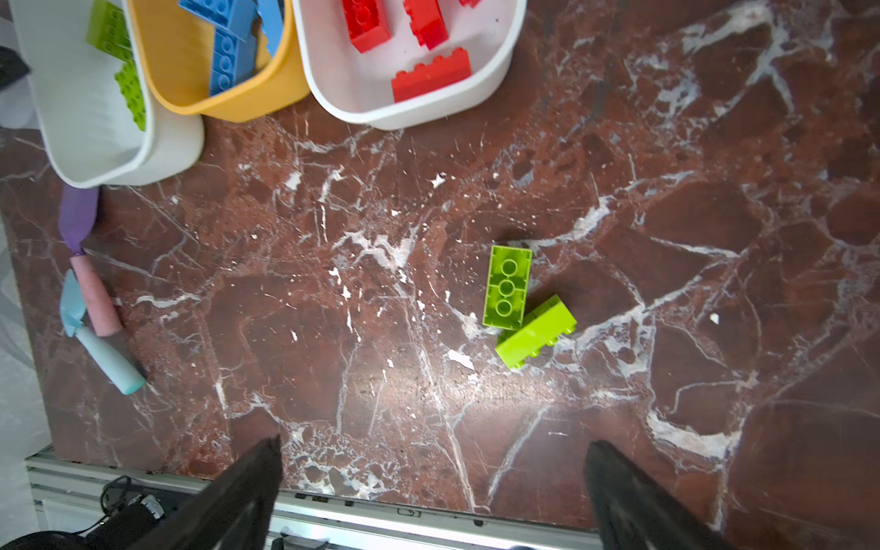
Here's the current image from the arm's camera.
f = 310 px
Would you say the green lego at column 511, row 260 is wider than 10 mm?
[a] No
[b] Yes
[b]

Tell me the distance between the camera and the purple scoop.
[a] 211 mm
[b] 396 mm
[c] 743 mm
[b]

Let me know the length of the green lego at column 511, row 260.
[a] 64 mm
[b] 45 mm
[a]

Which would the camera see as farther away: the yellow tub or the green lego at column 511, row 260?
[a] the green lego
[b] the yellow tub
[b]

